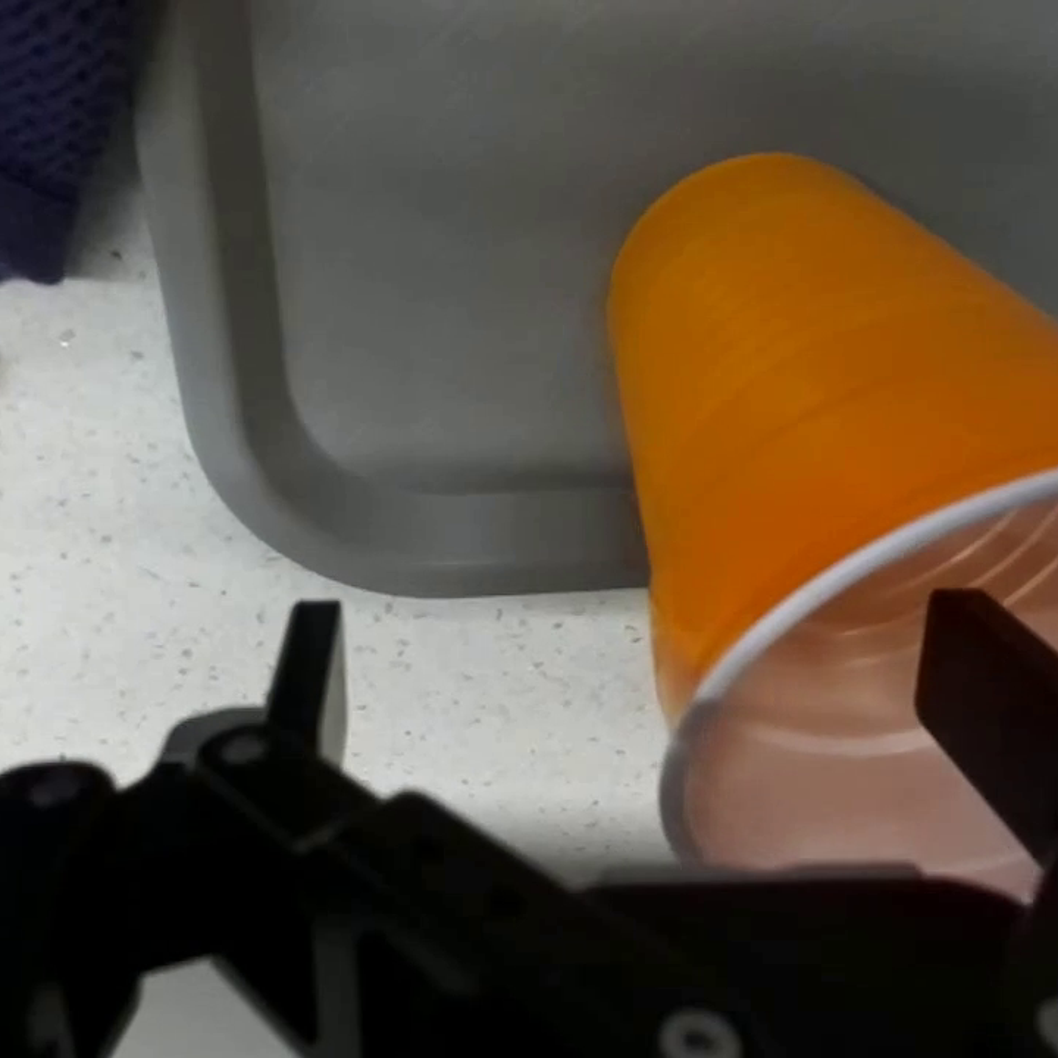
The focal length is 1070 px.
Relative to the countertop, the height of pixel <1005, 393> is 4.0 in.
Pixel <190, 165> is 0.7 in above the countertop.
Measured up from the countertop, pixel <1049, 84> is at 0.0 in.
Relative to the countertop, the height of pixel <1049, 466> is 4.7 in.
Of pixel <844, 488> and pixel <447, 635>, pixel <844, 488> is higher.
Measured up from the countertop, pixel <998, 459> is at 4.5 in.
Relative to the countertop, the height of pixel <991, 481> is 4.7 in.
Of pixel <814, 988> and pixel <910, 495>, pixel <814, 988> is higher.
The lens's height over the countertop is 7.9 in.
